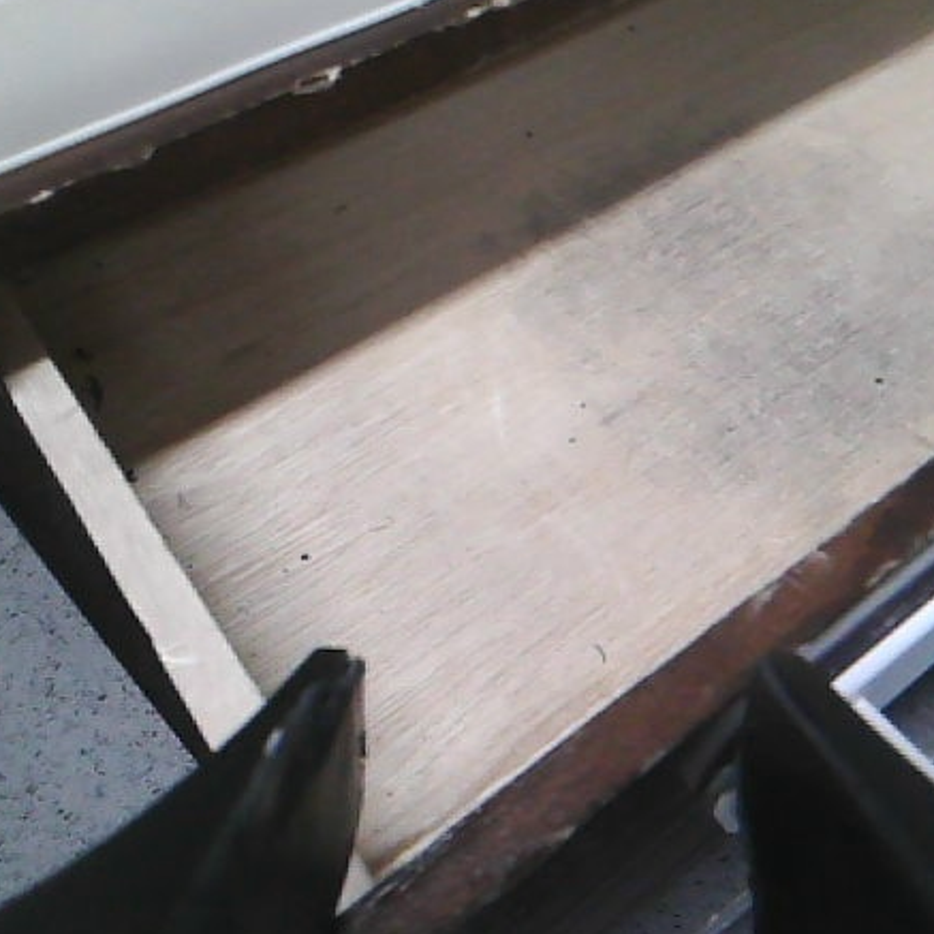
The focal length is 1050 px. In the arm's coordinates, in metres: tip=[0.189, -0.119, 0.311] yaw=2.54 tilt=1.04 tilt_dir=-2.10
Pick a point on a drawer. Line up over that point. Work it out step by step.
Drawer: pixel (535, 383)
Where the gripper would land: (557, 767)
Error right in the image ≈ -0.012 m
Error up in the image ≈ 0.125 m
Image right, in the arm's axes = (cos(yaw), sin(yaw)) = (cos(2.54), sin(2.54)) = (-0.824, 0.566)
Image up, in the arm's axes = (-sin(yaw), cos(yaw)) = (-0.566, -0.824)
Move = error right × image right + error up × image up = -0.012 × (-0.824, 0.566) + 0.125 × (-0.566, -0.824) = (-0.061, -0.110) m
Target = tip + move = (0.189, -0.119) + (-0.061, -0.110) = (0.128, -0.229) m
Distance to move = √((-0.061)² + (-0.110)²) = 0.126 m
Lined up to begin with (within 0.02 m)? 0.126 ≥ 0.02, so no
